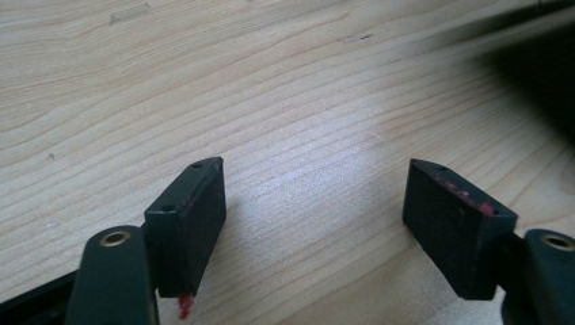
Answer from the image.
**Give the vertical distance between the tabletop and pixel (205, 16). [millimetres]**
0 millimetres.

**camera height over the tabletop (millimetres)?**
102 millimetres.

